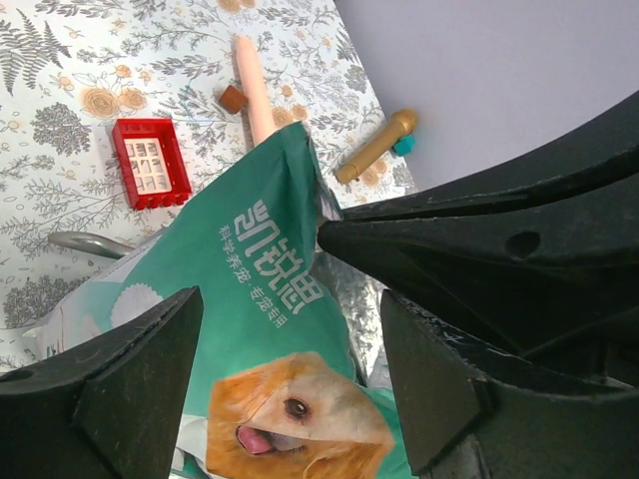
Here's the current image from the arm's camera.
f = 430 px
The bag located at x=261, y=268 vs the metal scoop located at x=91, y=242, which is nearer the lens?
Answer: The bag, it seems.
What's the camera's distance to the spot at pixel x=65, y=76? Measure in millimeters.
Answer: I'd say 477mm.
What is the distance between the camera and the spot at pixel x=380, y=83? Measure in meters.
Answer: Roughly 0.845m.
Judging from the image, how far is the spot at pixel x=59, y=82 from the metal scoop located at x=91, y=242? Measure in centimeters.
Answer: Roughly 21.1cm.
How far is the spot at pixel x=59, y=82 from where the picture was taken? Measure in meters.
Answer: I'd estimate 0.471m.
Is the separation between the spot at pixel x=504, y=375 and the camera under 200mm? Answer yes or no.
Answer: yes
